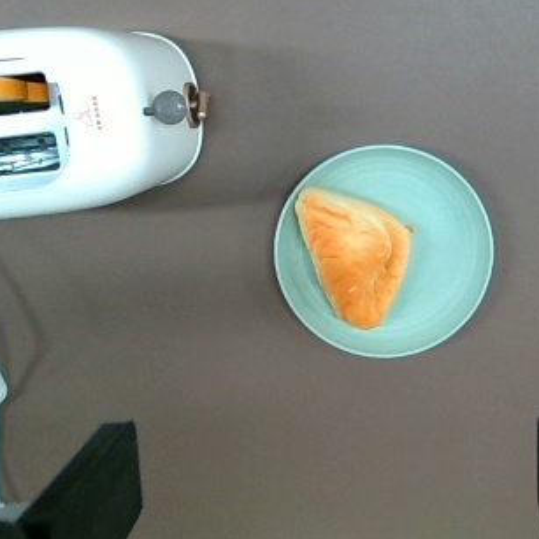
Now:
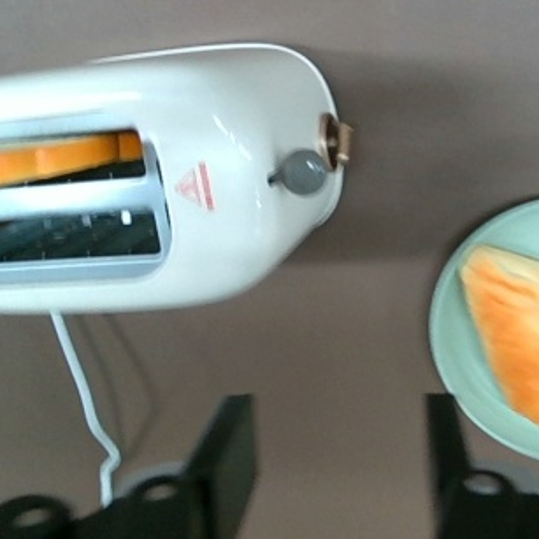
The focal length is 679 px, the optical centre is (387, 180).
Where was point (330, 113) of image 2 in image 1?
[193, 83]
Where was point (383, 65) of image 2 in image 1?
[235, 51]
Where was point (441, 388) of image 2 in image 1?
[286, 307]
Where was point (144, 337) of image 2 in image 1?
[32, 282]
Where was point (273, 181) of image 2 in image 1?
[147, 114]
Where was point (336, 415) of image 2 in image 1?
[199, 339]
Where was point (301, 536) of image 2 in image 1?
[170, 452]
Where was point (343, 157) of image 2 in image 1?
[202, 114]
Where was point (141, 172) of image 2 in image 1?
[45, 106]
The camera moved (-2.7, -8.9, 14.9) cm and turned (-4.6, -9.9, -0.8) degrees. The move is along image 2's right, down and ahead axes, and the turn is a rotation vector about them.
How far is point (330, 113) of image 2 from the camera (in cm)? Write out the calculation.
Same point in image 1: (193, 83)
Lens distortion: small
Without the rotation = (193, 83) rotated by (4.6, 9.9, 0.8) degrees = (315, 29)
Disparity in y = 29 - 113 = -84 px
Pixels from centre = 29 - 180 = -151 px
Depth = (focal length * move down - pixels from centre * move ahead) / disparity = (679 * (-8.9) - (-151) * 14.9) / (-84) = (-6043.1 - (-2249.9)) / (-84) = -3793.2 / (-84) = 45.2 cm
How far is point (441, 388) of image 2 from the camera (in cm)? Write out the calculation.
Same point in image 1: (286, 307)
Lens distortion: small
Without the rotation = (286, 307) rotated by (4.6, 9.9, 0.8) degrees = (403, 250)
Disparity in y = 250 - 388 = -138 px
Pixels from centre = 250 - 180 = 70 px
Depth = (focal length * move down - pixels from centre * move ahead) / disparity = (679 * (-8.9) - 70 * 14.9) / (-138) = (-6043.1 - 1043) / (-138) = -7086.1 / (-138) = 51.3 cm
